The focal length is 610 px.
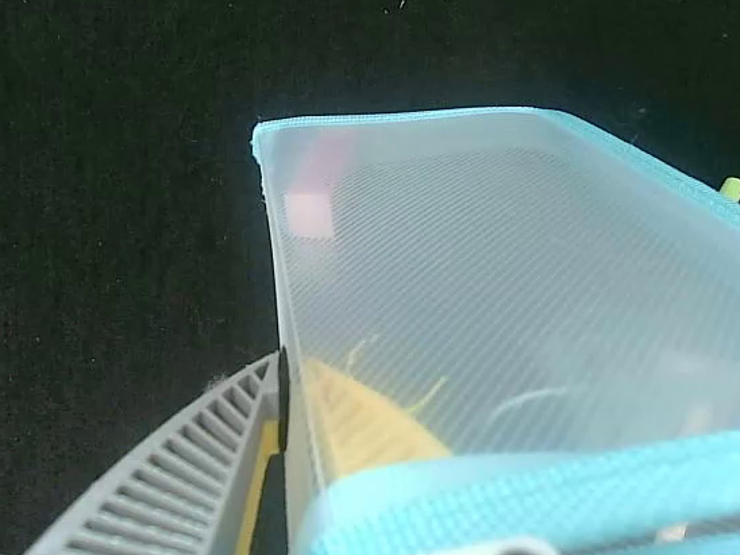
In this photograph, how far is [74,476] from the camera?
0.780 ft

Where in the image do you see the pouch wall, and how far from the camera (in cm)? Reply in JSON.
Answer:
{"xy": [501, 281], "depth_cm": 19.4}

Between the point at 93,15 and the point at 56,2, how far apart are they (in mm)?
14

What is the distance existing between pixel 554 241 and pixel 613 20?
0.320 ft

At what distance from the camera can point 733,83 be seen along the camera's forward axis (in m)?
0.25

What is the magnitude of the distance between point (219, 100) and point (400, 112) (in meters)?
0.07

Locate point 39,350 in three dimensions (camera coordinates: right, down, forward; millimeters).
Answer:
(-127, 28, 232)

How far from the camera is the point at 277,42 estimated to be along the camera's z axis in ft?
0.75

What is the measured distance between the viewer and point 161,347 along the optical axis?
0.24 meters

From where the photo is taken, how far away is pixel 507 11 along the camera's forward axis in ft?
0.77

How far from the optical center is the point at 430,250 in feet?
0.67

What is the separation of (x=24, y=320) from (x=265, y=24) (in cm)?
14.4

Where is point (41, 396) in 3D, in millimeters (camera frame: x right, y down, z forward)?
(-127, 46, 234)

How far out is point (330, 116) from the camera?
0.23 meters

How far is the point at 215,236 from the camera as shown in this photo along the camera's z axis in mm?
234
